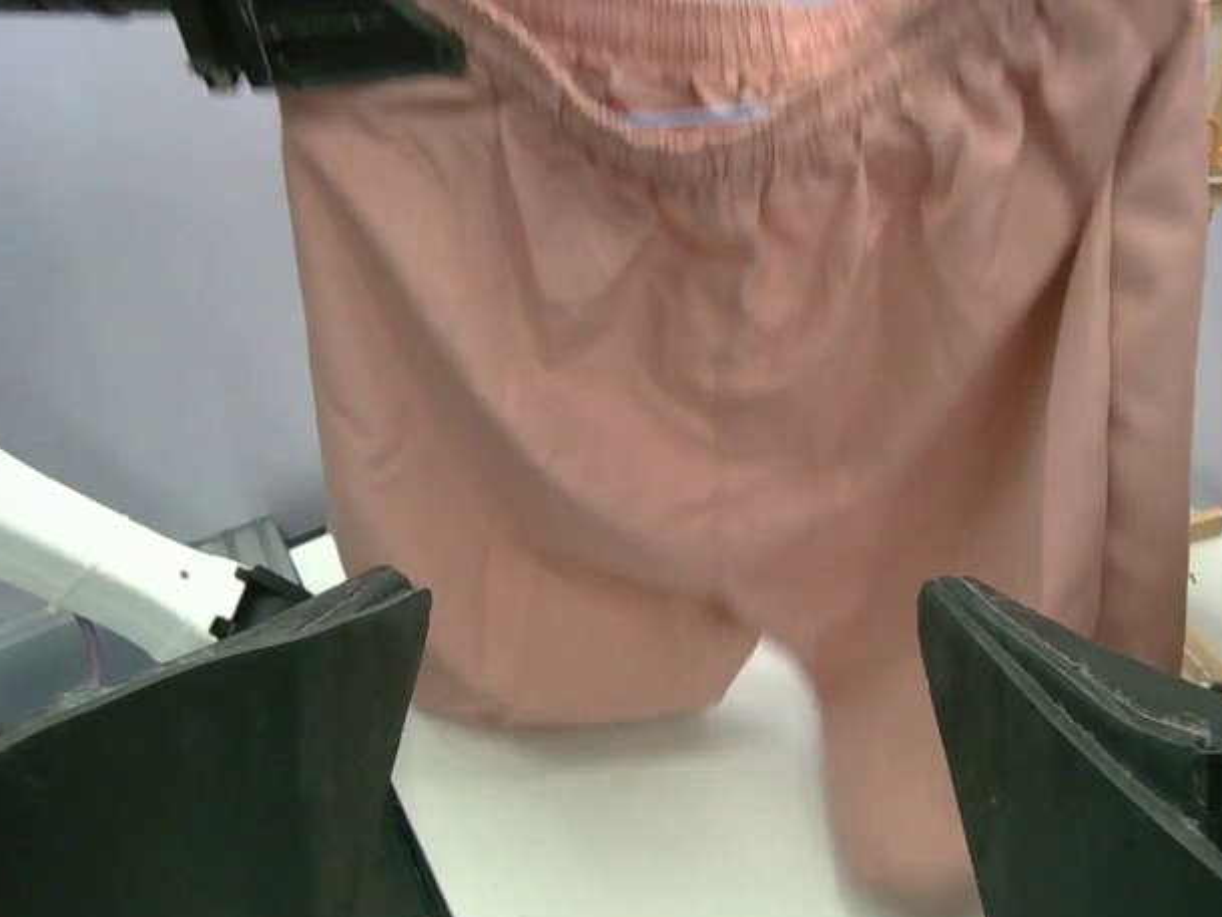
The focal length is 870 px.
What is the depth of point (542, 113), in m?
0.368
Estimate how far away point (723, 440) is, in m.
0.461
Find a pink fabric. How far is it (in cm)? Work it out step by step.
Position in the image: (751, 372)
Edges: (324, 449), (1186, 449)
Size in the image = 1186 - 324 = 862 px
True size ≈ 43.4 cm
Distance from the camera = focal length · true size / size in the image = 870 · 43.4 / 862 = 43.8 cm
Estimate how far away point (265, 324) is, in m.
0.763
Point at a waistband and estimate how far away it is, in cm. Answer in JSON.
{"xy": [841, 51], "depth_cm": 36.0}
